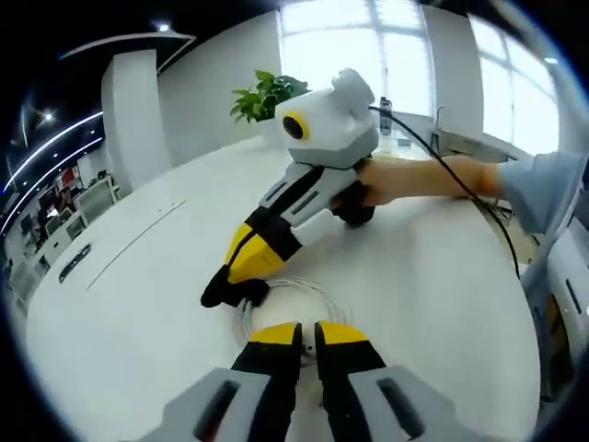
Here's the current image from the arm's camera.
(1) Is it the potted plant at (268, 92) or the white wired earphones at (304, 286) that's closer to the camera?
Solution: the white wired earphones
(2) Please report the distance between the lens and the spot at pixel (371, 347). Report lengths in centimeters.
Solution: ~7.4cm
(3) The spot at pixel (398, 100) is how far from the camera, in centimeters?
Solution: ~157.6cm
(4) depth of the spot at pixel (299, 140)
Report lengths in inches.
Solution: ~6.0in
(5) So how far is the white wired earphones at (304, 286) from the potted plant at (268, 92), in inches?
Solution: ~29.4in
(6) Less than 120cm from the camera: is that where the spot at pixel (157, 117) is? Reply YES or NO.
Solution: NO
